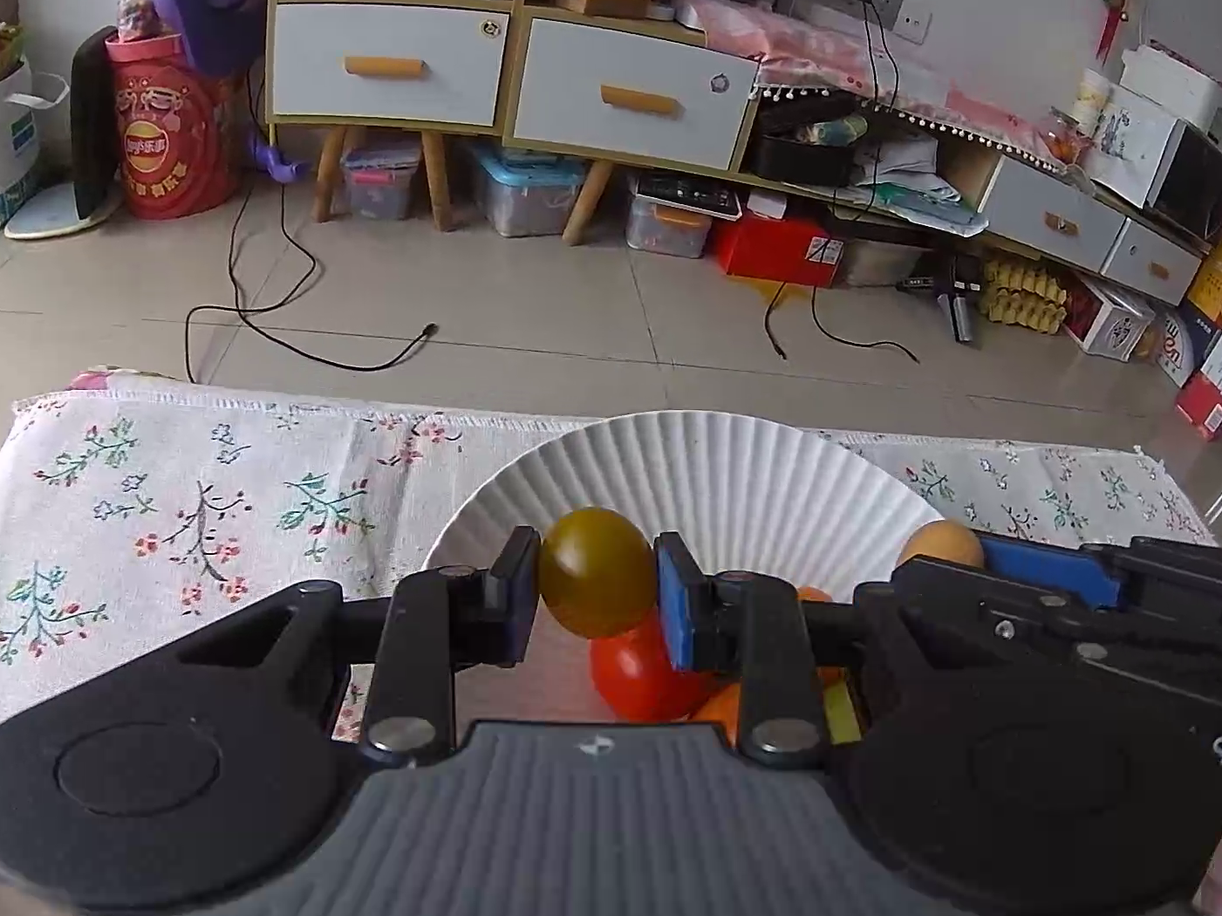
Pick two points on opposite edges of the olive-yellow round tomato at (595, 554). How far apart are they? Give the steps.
Physical span ≈ 3.1 cm
Endpoints: (592, 507), (601, 637)
Span in the image = √((601 - 592)² + (637 - 507)²) = 130 px
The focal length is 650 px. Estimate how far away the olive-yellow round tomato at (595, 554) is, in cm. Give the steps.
Depth = focal length × physical span / span in the image = 650 × 3.1 / 130 = 15.5 cm
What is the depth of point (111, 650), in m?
0.16
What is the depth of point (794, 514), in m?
0.23
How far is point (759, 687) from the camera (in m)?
0.07
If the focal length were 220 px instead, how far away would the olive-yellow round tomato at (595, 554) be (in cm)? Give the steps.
Depth = focal length × physical span / span in the image = 220 × 3.1 / 130 = 5.2 cm
